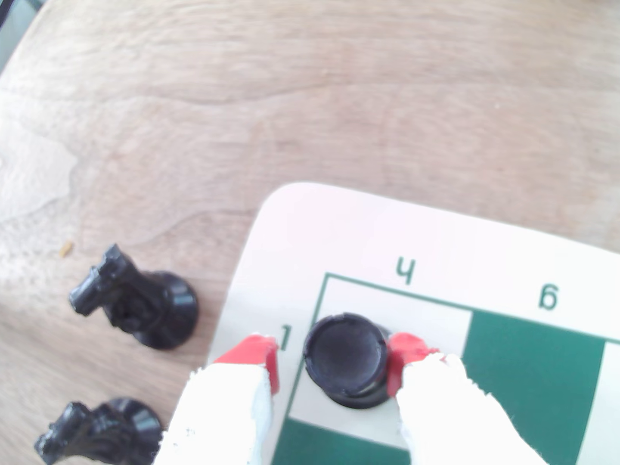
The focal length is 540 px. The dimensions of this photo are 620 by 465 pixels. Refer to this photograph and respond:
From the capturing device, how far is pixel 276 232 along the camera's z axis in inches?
5.53

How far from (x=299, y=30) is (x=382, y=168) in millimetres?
58

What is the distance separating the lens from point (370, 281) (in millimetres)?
131

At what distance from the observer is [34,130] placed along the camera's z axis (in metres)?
0.176

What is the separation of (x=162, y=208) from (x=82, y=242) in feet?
0.100

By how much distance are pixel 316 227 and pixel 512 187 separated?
0.053 metres

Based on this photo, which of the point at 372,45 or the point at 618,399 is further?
the point at 372,45

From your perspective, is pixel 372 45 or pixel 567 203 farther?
pixel 372 45

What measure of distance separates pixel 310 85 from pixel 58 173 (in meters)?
0.092

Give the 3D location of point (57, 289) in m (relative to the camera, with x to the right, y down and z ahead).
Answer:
(-0.081, 0.018, 0.150)

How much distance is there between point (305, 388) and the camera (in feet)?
0.413

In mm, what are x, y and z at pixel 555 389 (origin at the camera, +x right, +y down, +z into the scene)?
(59, 38, 113)

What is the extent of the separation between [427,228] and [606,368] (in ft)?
0.198

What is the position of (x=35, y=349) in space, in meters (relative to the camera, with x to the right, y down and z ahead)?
(-0.090, 0.037, 0.146)

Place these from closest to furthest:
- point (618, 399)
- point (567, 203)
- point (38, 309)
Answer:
1. point (618, 399)
2. point (567, 203)
3. point (38, 309)

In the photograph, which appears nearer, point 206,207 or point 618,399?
point 618,399

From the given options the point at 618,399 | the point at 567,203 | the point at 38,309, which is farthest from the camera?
the point at 38,309

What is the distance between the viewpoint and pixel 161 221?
0.150m

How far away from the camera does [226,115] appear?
15.7cm

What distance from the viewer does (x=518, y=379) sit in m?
0.116

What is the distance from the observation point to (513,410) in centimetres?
11.4

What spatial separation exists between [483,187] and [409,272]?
31 millimetres

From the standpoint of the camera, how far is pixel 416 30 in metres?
0.154
